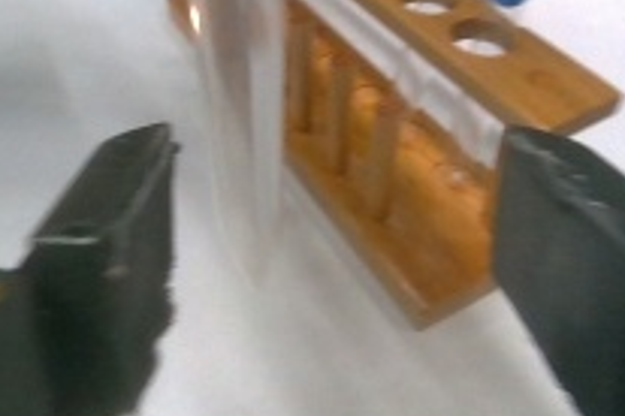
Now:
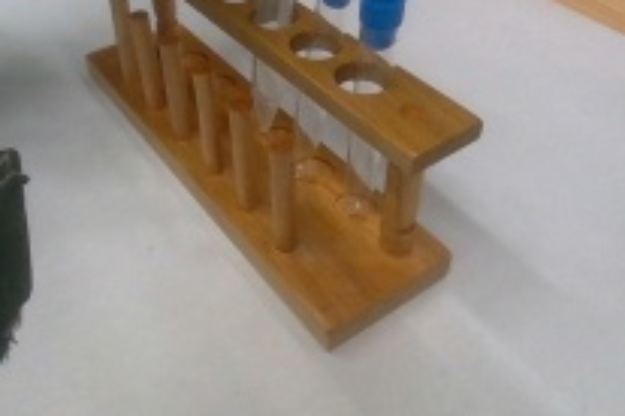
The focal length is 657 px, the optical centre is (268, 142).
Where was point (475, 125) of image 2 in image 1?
[614, 98]
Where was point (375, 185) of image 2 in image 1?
[481, 156]
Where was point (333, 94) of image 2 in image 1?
[449, 54]
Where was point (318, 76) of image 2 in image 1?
[431, 33]
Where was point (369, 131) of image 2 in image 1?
[492, 97]
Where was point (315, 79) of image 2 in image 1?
[428, 36]
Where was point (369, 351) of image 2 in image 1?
[464, 334]
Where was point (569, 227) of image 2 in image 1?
out of view
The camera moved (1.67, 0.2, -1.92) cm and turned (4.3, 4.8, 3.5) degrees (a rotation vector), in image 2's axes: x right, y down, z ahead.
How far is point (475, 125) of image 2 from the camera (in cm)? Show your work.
Same point in image 1: (614, 98)
Lens distortion: small
Corrected for the turn = (614, 98) rotated by (-4.3, -4.8, -3.5) degrees = (544, 130)
Disparity in x = 544 − 475 = 69 px
Pixels from centre = 544 − 268 = 276 px
Depth = (focal length × move right − pixels from centre × move ahead) / disparity = (657 × 1.67 − 276 × (-1.92)) / 69 = (1097.19 − (-529.92)) / 69 = 1627.11 / 69 = 23.6 cm
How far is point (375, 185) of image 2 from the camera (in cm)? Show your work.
Same point in image 1: (481, 156)
Lens distortion: small
Corrected for the turn = (481, 156) rotated by (-4.3, -4.8, -3.5) degrees = (424, 193)
Disparity in x = 424 − 375 = 49 px
Pixels from centre = 424 − 268 = 156 px
Depth = (focal length × move right − pixels from centre × move ahead) / disparity = (657 × 1.67 − 156 × (-1.92)) / 49 = (1097.19 − (-299.52)) / 49 = 1396.71 / 49 = 28.5 cm
